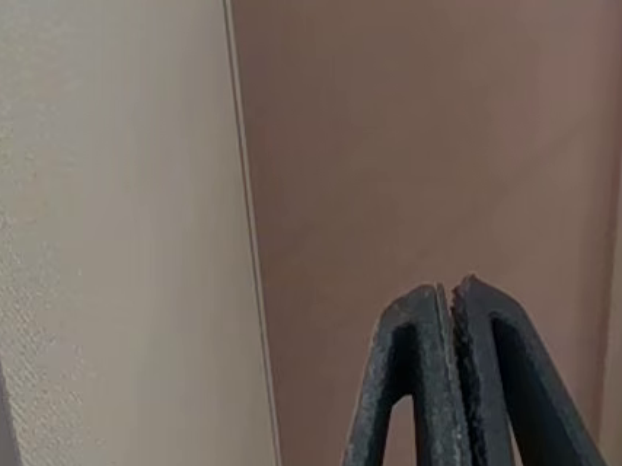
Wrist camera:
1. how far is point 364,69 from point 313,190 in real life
3.2 inches.
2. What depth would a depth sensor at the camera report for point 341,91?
23.5 inches.
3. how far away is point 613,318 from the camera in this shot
25.4 inches.
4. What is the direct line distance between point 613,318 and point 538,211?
3.8 inches.
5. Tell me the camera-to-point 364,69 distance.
23.3 inches.
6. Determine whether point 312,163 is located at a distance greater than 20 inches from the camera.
Yes.
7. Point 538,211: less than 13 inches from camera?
No.
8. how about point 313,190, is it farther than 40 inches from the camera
No.
